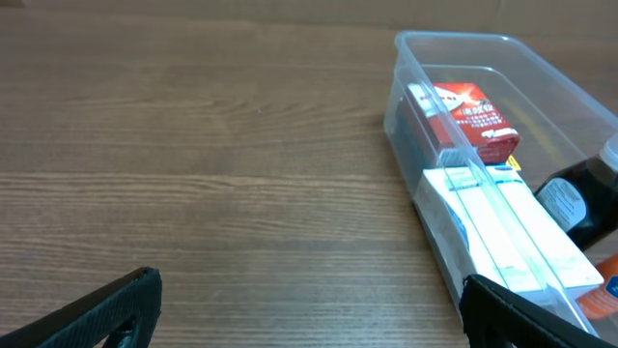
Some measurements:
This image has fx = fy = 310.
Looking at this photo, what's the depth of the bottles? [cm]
~21.7cm

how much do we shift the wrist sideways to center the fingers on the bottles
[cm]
18.9cm right

